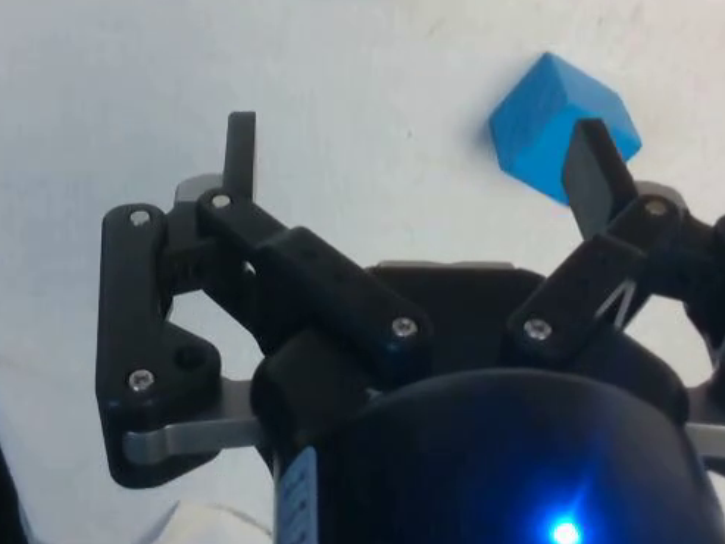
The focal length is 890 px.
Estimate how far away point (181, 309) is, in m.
0.59
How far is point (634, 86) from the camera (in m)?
0.47
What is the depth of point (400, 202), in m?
0.53
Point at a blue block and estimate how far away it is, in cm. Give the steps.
Pixel: (533, 122)
Edges: (522, 180), (604, 86)
Apparent size = √((604 − 522)² + (180 − 86)²) = 125 px
Physical size ≈ 6.8 cm
Depth = focal length × physical size ÷ apparent size = 890 × 6.8 ÷ 125 = 48.4 cm
